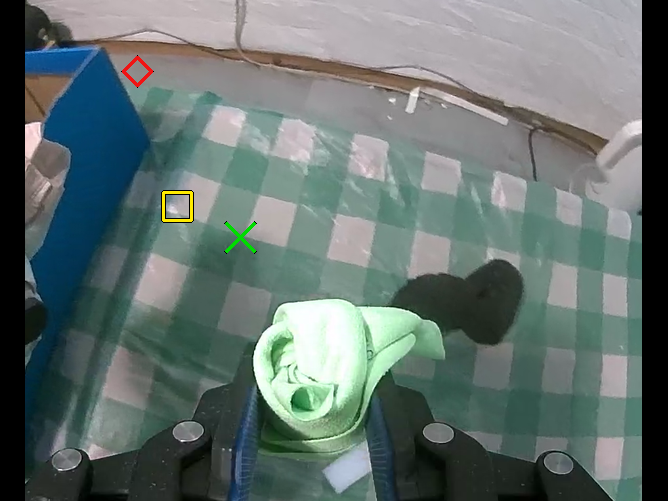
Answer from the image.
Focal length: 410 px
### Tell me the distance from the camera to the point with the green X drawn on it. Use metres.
0.287 m.

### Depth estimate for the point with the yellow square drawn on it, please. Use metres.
0.282 m.

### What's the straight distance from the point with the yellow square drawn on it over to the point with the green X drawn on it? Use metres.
0.053 m.

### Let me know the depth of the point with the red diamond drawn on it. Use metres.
0.900 m.

